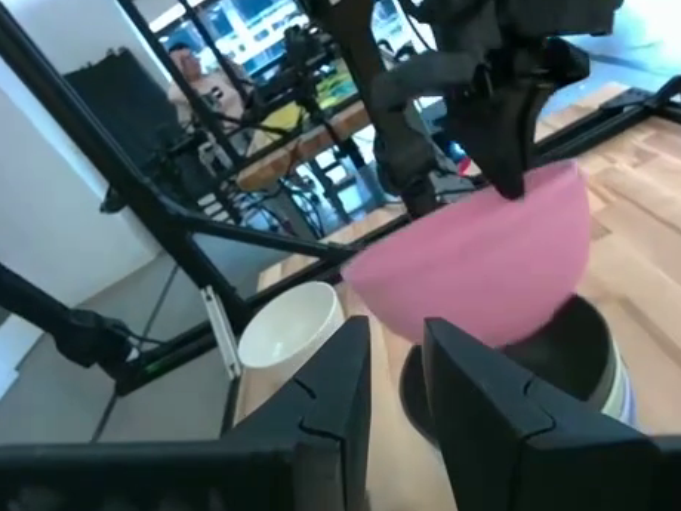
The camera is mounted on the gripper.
> What depth does the camera see point 151,218 at? I need it in cm.
73.0 cm
> So how far is point 151,218 from point 480,88? I need it in cm.
57.5 cm
> More than 12 cm between the camera and point 480,88? True or false?
true
> Roughly how much farther back than point 487,111 is point 114,234? I need it in cm.
369.0 cm
> Point 114,234 and point 31,249: distance? I need it in cm.
61.6 cm
> What is the depth separation between point 120,185 and point 31,249, the farther of the two? I need it in cm.
316.5 cm
> I want to know how far point 120,185 is from point 487,111. I need it in cm.
57.3 cm
> Report the depth value at point 101,80. I need it in cm.
358.3 cm
